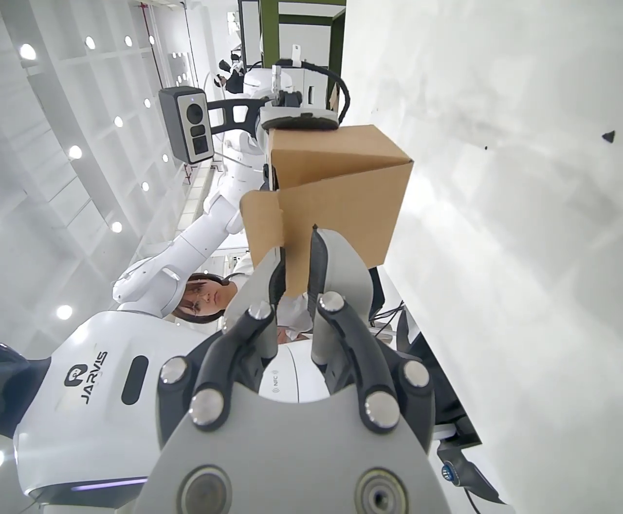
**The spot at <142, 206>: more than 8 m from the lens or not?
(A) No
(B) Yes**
(A)

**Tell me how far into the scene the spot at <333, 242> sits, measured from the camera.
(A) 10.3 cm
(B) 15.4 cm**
(A)

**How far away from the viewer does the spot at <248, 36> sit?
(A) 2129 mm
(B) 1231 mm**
(B)

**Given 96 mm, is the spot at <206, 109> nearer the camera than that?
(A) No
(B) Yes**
(A)

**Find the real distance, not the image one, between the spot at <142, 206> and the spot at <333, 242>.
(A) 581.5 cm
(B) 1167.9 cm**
(A)

